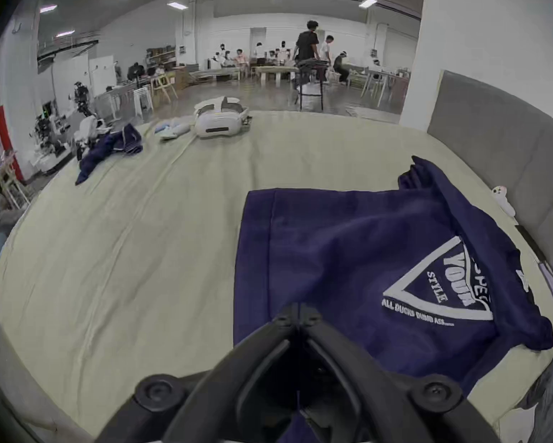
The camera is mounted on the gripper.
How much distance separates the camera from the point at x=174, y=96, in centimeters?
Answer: 391.6
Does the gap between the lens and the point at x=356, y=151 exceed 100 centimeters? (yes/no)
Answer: no
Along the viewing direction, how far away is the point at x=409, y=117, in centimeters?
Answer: 109.9
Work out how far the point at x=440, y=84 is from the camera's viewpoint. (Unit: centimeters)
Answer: 63.9
